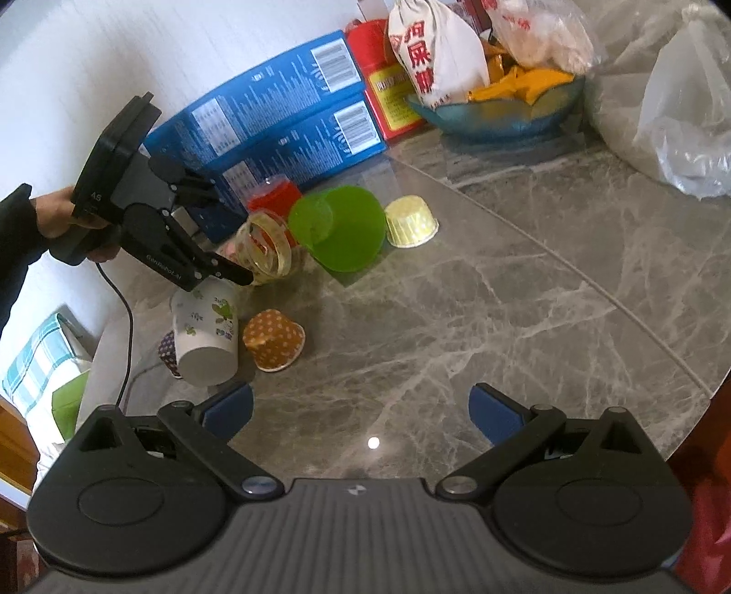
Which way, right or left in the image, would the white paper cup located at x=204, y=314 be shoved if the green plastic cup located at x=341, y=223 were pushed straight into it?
Left
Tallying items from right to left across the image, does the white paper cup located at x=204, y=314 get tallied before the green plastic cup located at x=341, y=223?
No
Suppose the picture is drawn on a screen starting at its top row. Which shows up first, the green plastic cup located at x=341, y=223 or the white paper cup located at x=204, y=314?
The green plastic cup
